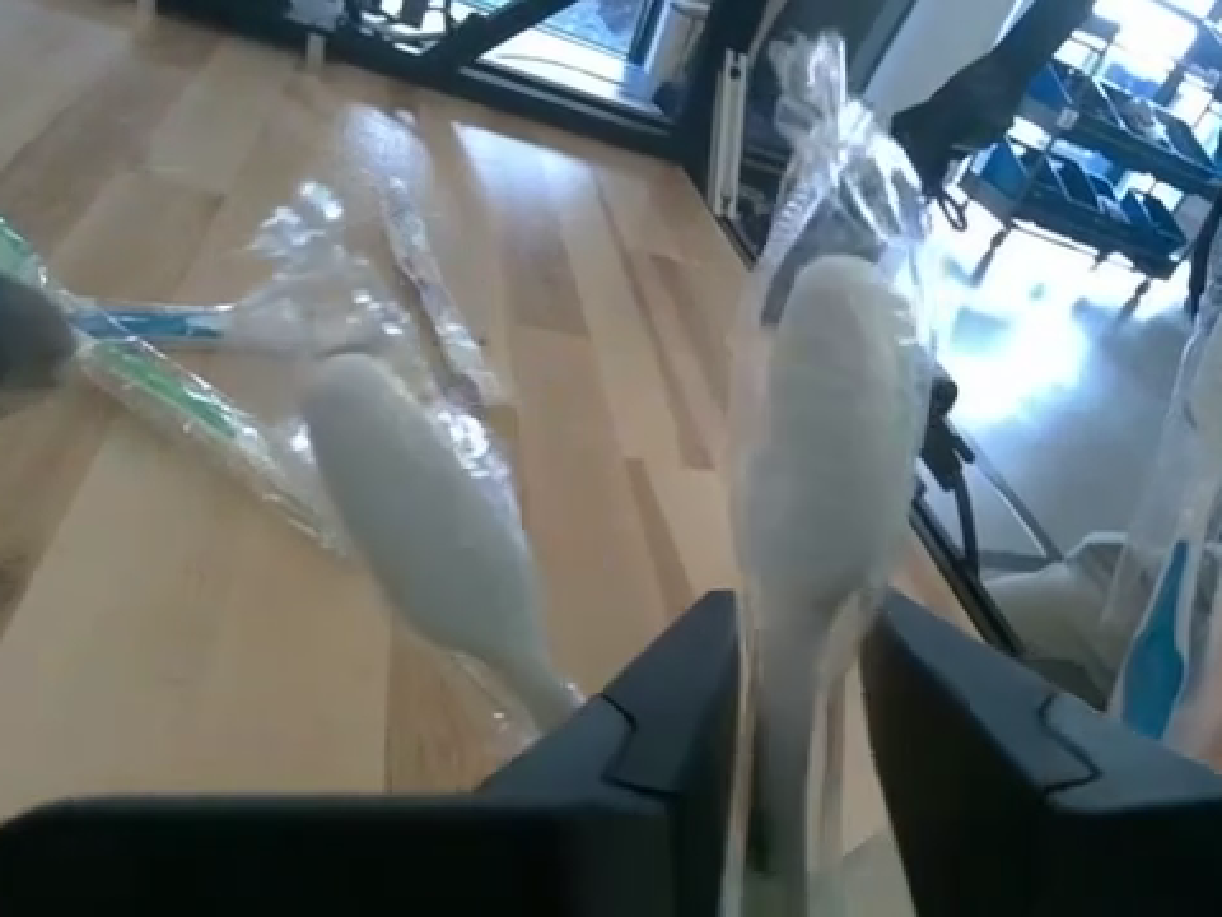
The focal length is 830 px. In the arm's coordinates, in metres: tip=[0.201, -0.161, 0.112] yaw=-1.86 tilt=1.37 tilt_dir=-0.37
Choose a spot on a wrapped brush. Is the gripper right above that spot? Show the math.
Wrapped brush: at (821, 459)
Going straight down, the gripper lands at: (807, 610)
Offset right in the picture ≈ -0.010 m
Offset up in the picture ≈ -0.003 m
Picture right, in the arm's axes = (cos(yaw), sin(yaw)) = (cos(-1.86), sin(-1.86)) = (-0.285, -0.958)
Picture up, in the arm's axes = (-sin(yaw), cos(yaw)) = (0.958, -0.285)
Move = offset right × picture right + offset up × picture up = -0.010 × (-0.285, -0.958) + (-0.003) × (0.958, -0.285) = (0.000, 0.010) m
New position = tip + move = (0.201, -0.161) + (0.000, 0.010) = (0.201, -0.151) m
Distance to move = √(0.000² + 0.010²) = 0.010 m
Lined up (within 0.02 m)? 0.010 < 0.02, so yes
